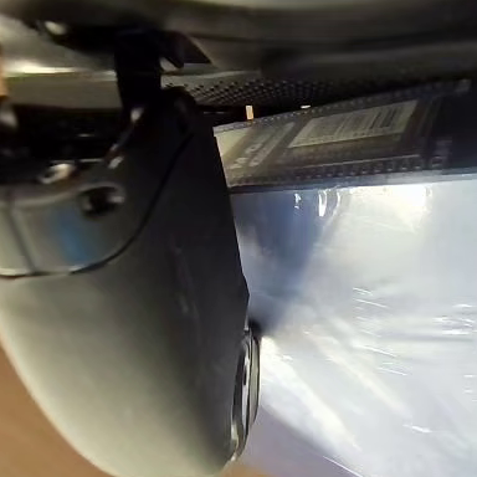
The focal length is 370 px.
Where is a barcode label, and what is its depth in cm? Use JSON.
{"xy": [385, 121], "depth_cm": 8.6}
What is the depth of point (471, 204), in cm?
6.5
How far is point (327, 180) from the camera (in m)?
0.08
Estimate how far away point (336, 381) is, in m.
0.10
